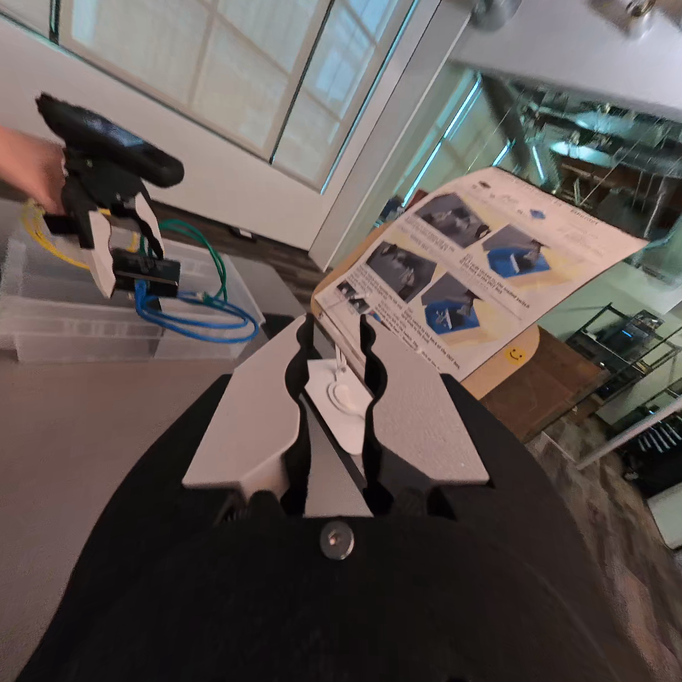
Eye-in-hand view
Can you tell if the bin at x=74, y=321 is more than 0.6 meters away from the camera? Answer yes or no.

No.

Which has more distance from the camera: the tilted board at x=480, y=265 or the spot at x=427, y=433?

The tilted board at x=480, y=265.

